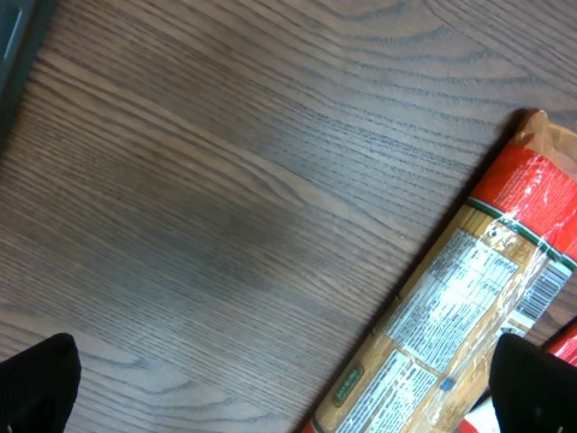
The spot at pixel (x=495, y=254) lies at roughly 9 inches from the camera.
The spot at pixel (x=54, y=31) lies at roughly 9 inches from the camera.
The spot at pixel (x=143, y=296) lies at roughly 10 inches from the camera.
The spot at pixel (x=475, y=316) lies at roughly 9 inches from the camera.
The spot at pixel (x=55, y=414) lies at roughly 3 inches from the camera.
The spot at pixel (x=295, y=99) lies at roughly 9 inches from the camera.
